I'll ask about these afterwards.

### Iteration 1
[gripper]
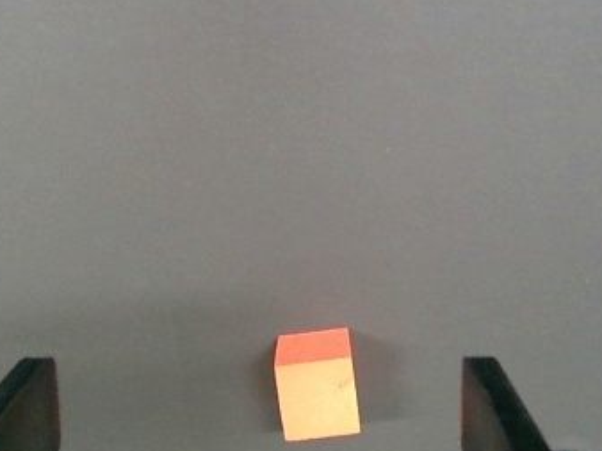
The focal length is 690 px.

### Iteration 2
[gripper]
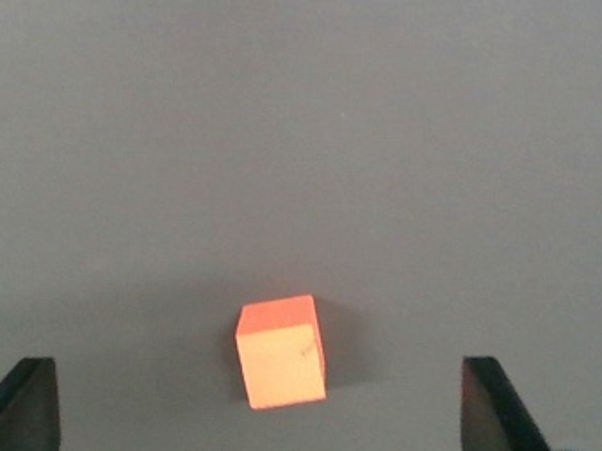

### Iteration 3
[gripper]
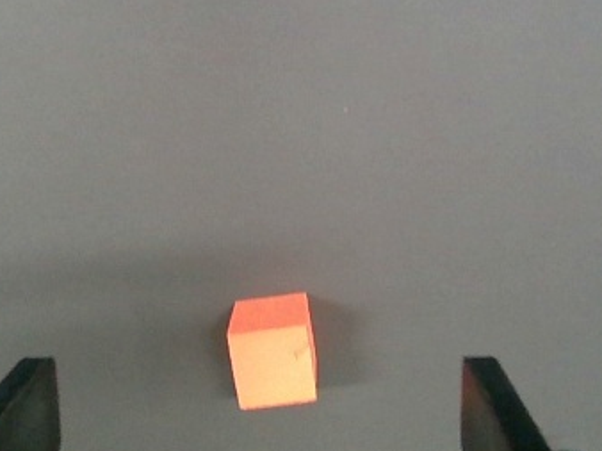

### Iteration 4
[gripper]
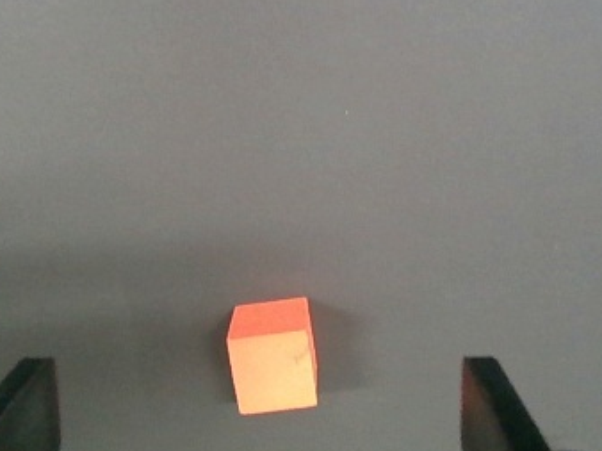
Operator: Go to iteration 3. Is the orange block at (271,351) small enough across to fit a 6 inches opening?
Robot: yes
